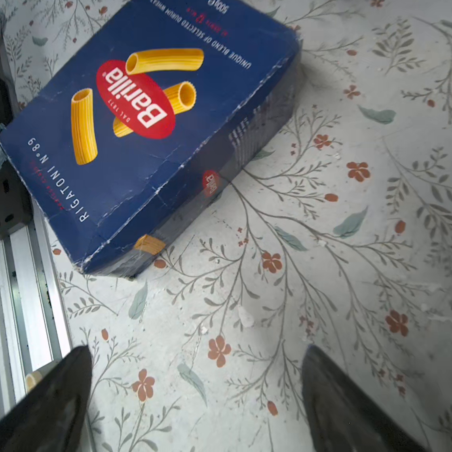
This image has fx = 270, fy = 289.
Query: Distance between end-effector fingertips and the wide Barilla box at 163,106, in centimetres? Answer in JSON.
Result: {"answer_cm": 14.6}
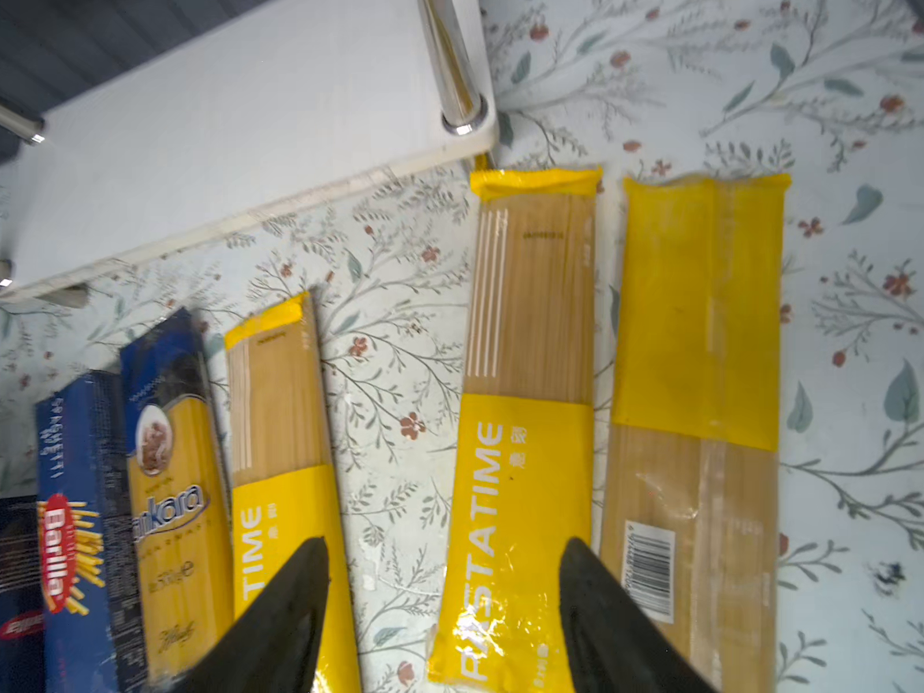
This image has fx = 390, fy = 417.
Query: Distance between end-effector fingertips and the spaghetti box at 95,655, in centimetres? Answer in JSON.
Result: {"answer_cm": 34.0}
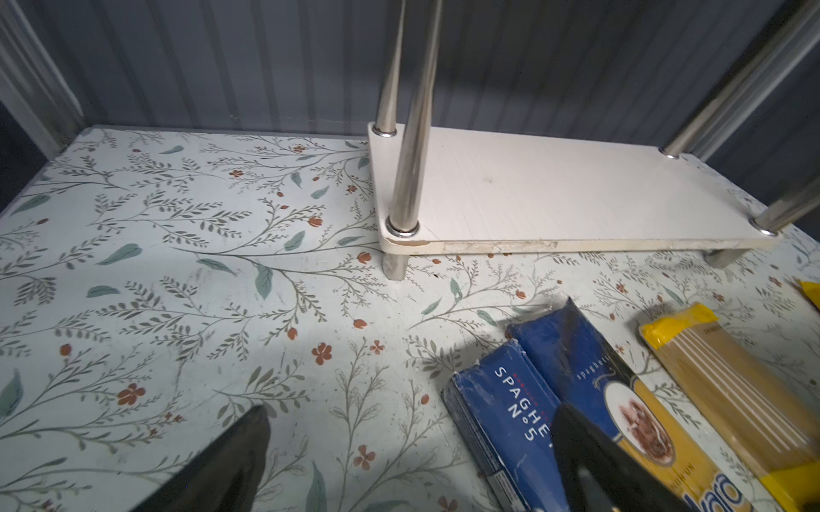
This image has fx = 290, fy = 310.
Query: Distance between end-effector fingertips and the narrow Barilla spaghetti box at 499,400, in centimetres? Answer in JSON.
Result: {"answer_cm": 12.8}
